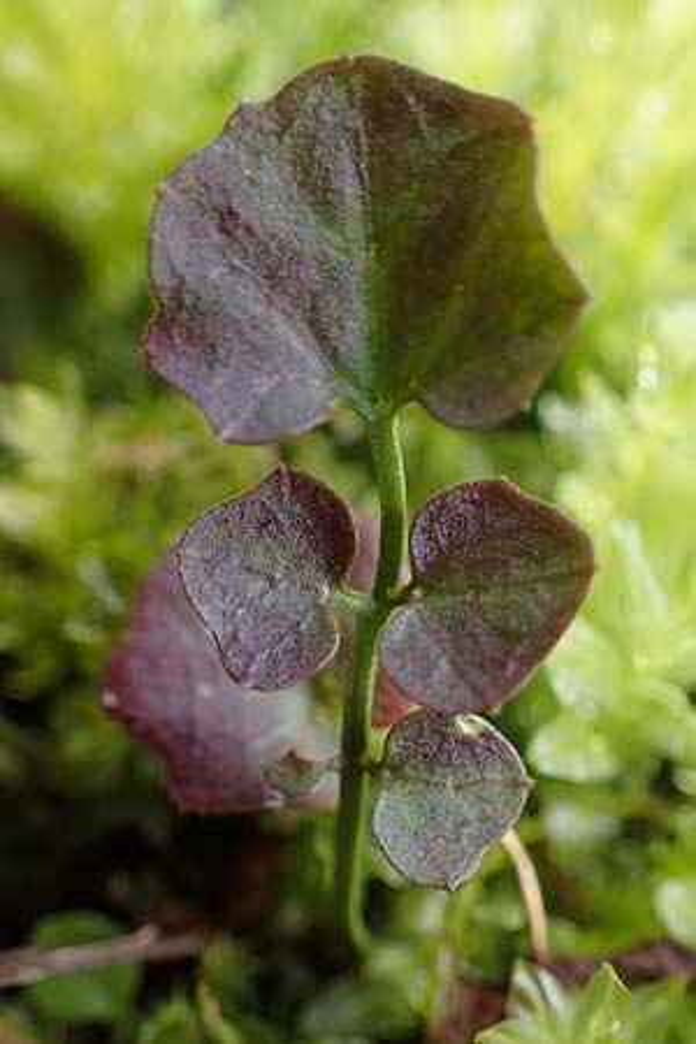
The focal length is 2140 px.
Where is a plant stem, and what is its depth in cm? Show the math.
Pixel: (365, 685)
Opposite edges: (346, 940), (393, 416)
Size in the image = sqrt((393 - 346)^2 + (940 - 416)^2) = 526 px
Physical size ≈ 1.2 cm
Depth = focal length * physical size / size in the image = 2140 * 1.2 / 526 = 4.9 cm
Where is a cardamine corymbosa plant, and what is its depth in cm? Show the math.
Pixel: (272, 574)
Opposite edges: (349, 936), (370, 59)
Size in the image = sqrt((370 - 349)^2 + (936 - 59)^2) = 877 px
Physical size ≈ 2.0 cm
Depth = focal length * physical size / size in the image = 2140 * 2.0 / 877 = 4.9 cm
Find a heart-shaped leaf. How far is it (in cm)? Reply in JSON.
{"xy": [358, 258], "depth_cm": 4.9}
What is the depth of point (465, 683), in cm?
4.6
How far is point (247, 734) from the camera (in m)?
0.06
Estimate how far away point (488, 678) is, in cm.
4.6
